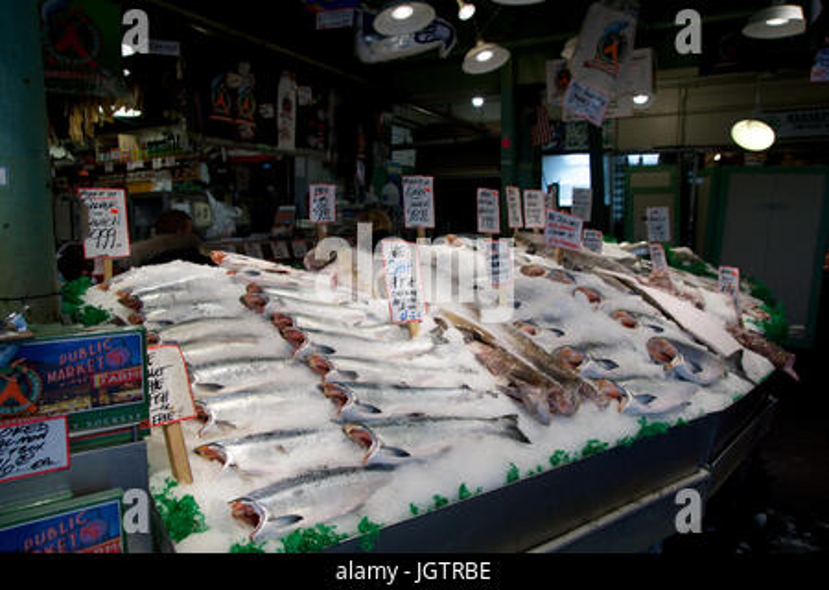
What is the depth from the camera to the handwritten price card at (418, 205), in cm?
360.2
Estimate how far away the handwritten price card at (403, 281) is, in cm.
258.8
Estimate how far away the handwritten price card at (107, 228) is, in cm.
244.9
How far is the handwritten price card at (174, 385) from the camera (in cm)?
161.1
